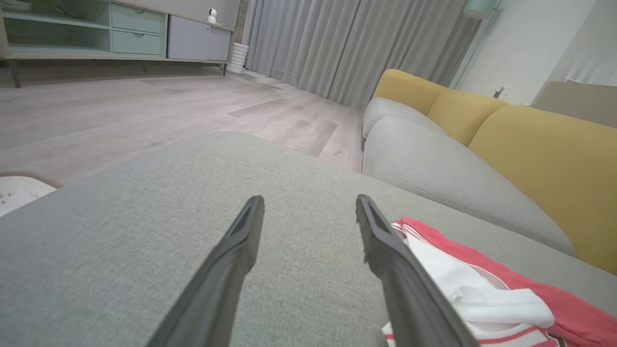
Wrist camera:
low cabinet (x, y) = (121,29)
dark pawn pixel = Not in the image.
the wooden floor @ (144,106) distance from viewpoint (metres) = 1.3
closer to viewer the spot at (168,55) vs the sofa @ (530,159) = sofa @ (530,159)
